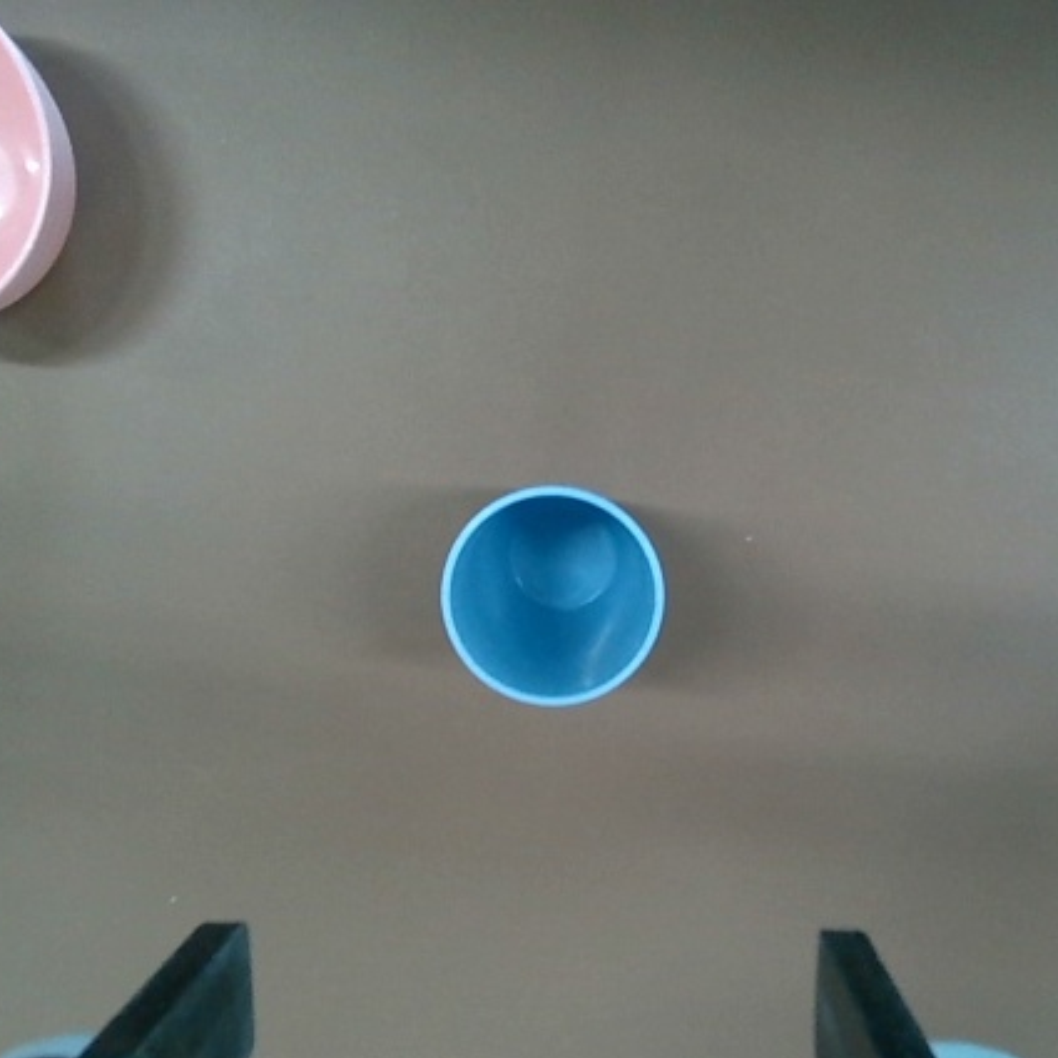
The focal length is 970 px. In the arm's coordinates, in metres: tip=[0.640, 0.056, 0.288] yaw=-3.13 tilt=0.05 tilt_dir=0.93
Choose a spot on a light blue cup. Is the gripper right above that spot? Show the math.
Light blue cup: at (553, 591)
Where the gripper would land: (587, 679)
Offset right in the image ≈ -0.019 m
Offset up in the image ≈ 0.020 m
Image right, in the arm's axes = (cos(yaw), sin(yaw)) = (cos(-3.13), sin(-3.13)) = (-1.000, -0.012)
Image up, in the arm's axes = (-sin(yaw), cos(yaw)) = (0.012, -1.000)
Move = offset right × image right + offset up × image up = -0.019 × (-1.000, -0.012) + 0.020 × (0.012, -1.000) = (0.019, -0.020) m
Goal = tip + move = (0.640, 0.056) + (0.019, -0.020) = (0.659, 0.036) m
Length of the move = √(0.019² + (-0.020)²) = 0.028 m
Lined up (within 0.02 m)? 0.028 ≥ 0.02, so no
